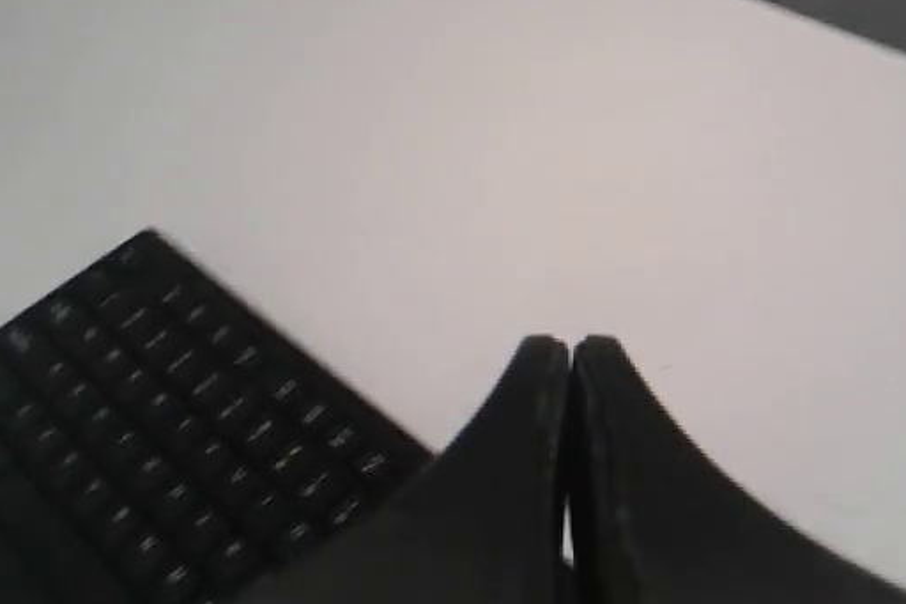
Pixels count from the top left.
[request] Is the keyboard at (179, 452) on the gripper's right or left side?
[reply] Left
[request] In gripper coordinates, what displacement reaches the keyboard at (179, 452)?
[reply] 15.8 centimetres left, 15.4 centimetres down and 21.0 centimetres forward
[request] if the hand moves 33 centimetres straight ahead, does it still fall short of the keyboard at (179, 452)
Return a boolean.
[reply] False
